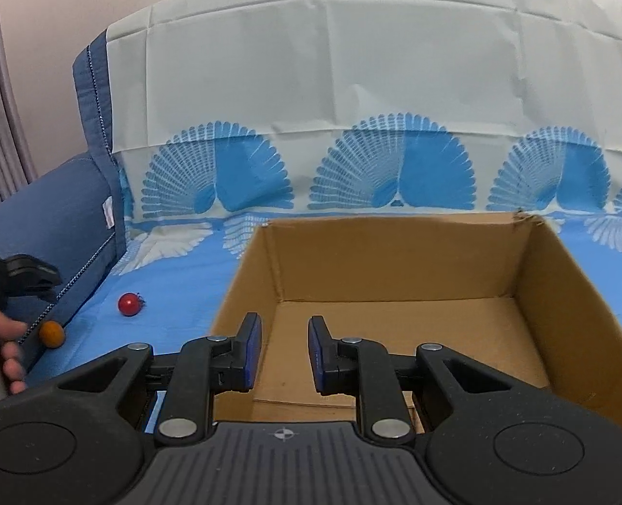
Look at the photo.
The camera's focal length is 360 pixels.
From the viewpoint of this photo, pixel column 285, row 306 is 40.0 centimeters away.
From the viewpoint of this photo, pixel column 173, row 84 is 52.6 centimeters away.
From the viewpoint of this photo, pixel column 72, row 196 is 49.4 centimeters away.
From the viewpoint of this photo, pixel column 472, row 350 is 31.7 centimeters away.
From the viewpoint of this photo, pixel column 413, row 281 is 37.2 centimeters away.
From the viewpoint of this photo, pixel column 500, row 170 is 53.6 centimeters away.
